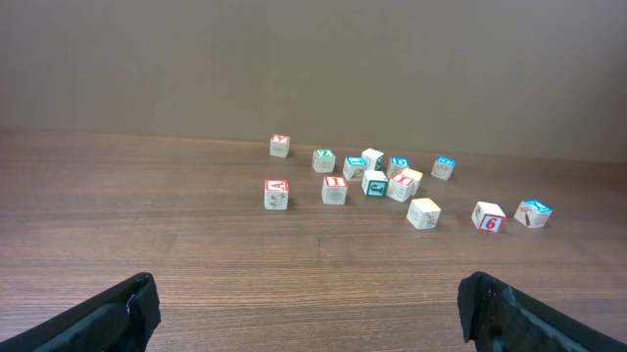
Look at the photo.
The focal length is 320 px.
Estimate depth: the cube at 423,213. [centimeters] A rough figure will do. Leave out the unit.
42
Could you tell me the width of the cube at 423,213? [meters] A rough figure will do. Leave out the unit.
0.04
